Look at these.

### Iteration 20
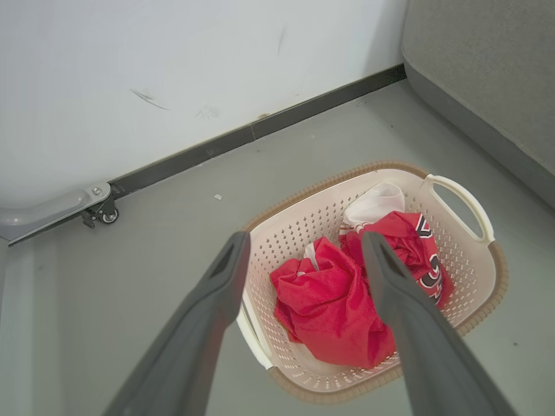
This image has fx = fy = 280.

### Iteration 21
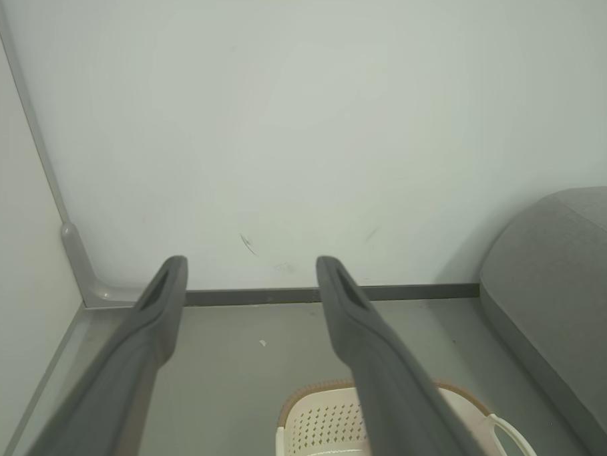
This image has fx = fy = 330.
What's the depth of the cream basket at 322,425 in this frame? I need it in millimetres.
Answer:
478
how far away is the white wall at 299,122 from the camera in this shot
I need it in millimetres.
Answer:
538
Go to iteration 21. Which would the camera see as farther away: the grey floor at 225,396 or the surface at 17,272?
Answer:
grey floor at 225,396
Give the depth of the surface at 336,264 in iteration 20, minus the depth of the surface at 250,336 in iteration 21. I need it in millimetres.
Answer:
-295
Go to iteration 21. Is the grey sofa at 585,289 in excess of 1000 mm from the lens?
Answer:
Nope.
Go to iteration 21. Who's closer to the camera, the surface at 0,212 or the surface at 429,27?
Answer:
surface at 0,212
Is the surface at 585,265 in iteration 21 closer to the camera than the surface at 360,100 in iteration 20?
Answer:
Yep.
